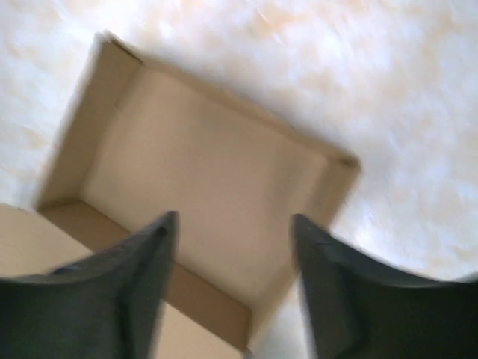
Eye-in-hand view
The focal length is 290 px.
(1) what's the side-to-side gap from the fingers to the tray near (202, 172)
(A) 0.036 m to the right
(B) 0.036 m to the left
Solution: (B)
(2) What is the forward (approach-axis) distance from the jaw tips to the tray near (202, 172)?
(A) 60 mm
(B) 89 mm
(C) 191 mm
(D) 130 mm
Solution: (D)
